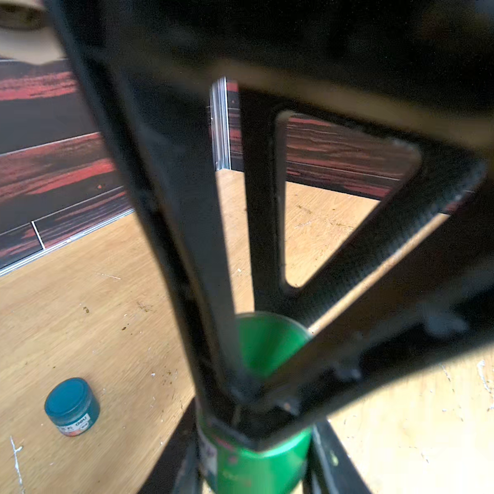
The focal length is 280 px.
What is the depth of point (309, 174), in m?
0.704
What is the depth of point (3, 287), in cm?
39.8
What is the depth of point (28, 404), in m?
0.263
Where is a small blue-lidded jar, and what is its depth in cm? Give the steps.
Position in the image: (71, 404)
Endpoints: (57, 384), (87, 429)
Span in the image = √((87 − 57)² + (429 − 384)²) = 54 px
Actual span ≈ 4.4 cm
Depth = focal length × actual span ÷ span in the image = 280 × 4.4 ÷ 54 = 22.8 cm
